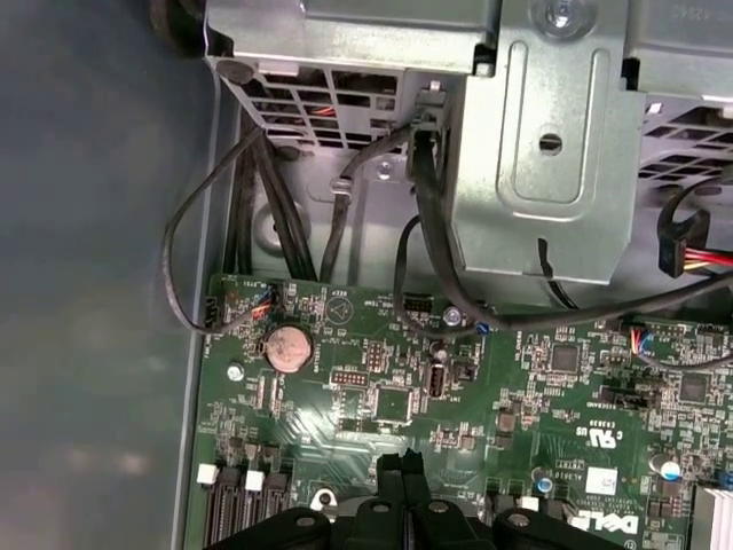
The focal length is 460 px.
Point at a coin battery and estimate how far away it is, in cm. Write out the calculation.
Position in the image: (288, 345)
Edge pixels: (271, 332), (304, 365)
Size in pixels = √((304 − 271)² + (365 − 332)²) = 47 px
Real size ≈ 2.1 cm
Distance from the camera = focal length × real size ÷ size in pixels = 460 × 2.1 ÷ 47 = 20.6 cm
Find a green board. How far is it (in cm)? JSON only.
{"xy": [481, 401], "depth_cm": 20.3}
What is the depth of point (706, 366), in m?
0.197
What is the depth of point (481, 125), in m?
0.121
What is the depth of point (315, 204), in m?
0.222
